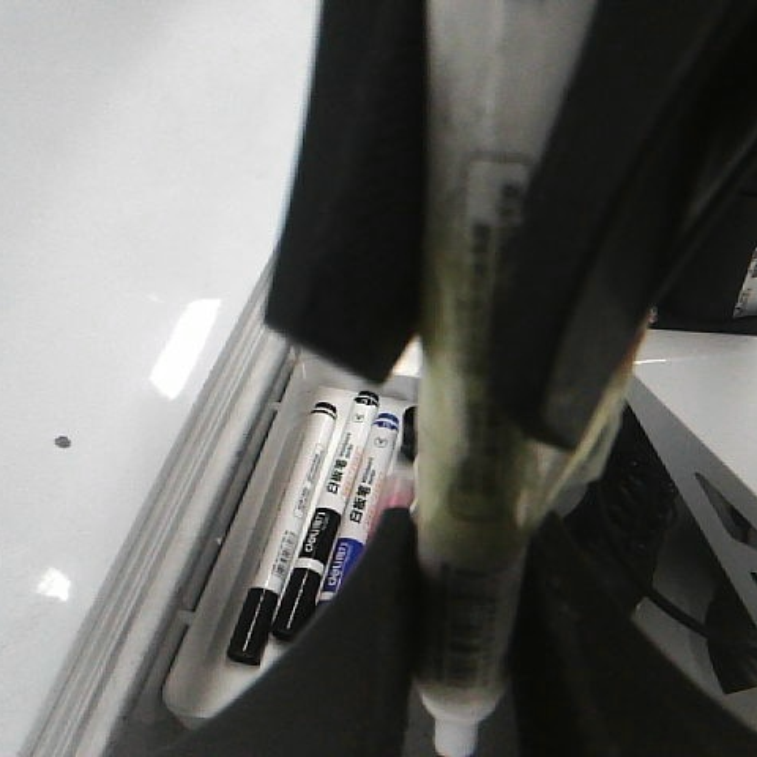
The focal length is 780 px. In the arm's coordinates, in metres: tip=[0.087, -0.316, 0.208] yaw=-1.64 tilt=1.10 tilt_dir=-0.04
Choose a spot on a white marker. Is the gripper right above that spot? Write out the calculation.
White marker: at (470, 475)
Spot straight below the gripper: (467, 567)
Gap right in the image ~ 0.001 m
Gap up in the image ~ -0.005 m, after correcting for the viewing angle (in raw pixels, the point is above the landing spot)
Image right, in the arm's axes = (cos(yaw), sin(yaw)) = (cos(-1.64), sin(-1.64)) = (-0.069, -0.998)
Image up, in the arm's axes = (-sin(yaw), cos(yaw)) = (0.998, -0.069)
Move = gap right * image right + gap up * image up = 0.001 * (-0.069, -0.998) + (-0.005) * (0.998, -0.069) = (-0.005, -0.001) m
Goal = tip + move = (0.087, -0.316) + (-0.005, -0.001) = (0.082, -0.317) m
Distance to move = sqrt((-0.005)**2 + (-0.001)**2) = 0.005 m
Lined up (within 0.02 m)? 0.005 < 0.02, so yes
